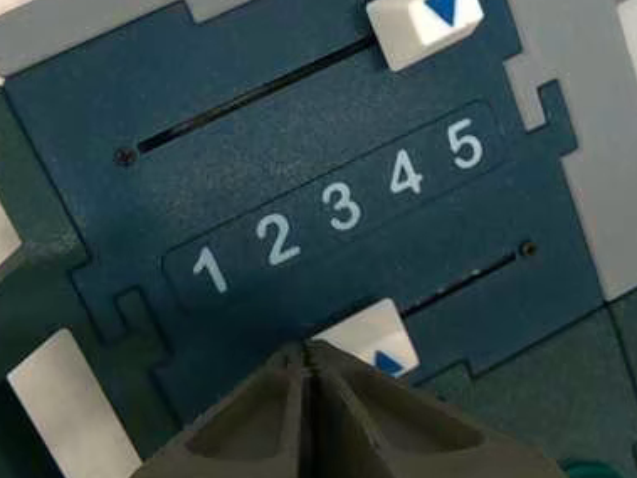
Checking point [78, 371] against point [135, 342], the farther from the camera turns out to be point [78, 371].
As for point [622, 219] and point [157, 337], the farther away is point [622, 219].
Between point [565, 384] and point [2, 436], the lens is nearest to point [2, 436].
